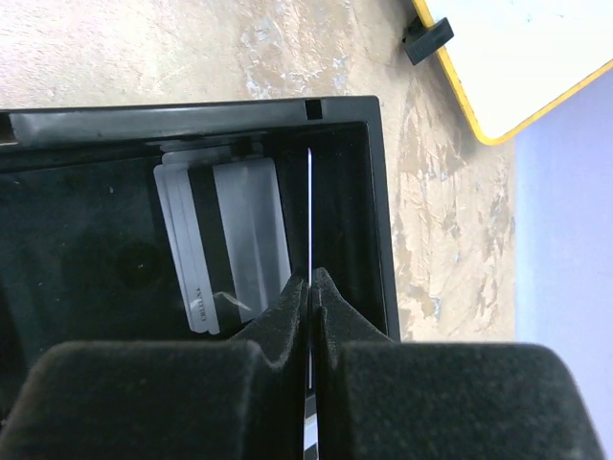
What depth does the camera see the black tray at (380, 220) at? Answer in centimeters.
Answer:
about 15.8cm
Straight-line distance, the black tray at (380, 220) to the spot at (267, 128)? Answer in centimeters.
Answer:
about 6.3cm
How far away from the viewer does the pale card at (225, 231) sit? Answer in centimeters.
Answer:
about 19.3cm
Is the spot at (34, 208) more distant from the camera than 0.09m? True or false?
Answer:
true
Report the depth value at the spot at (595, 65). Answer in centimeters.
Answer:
about 28.0cm
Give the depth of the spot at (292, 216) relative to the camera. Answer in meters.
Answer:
about 0.211m
